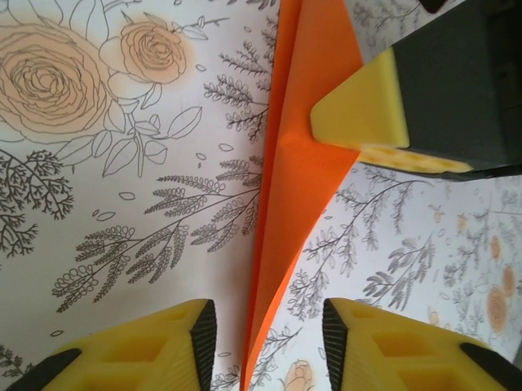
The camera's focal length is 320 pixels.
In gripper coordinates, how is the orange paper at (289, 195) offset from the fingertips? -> 9 mm right, 14 mm up and 50 mm forward from the fingertips.
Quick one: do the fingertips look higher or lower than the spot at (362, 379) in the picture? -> The fingertips are higher in the picture.
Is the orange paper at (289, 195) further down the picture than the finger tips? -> No.
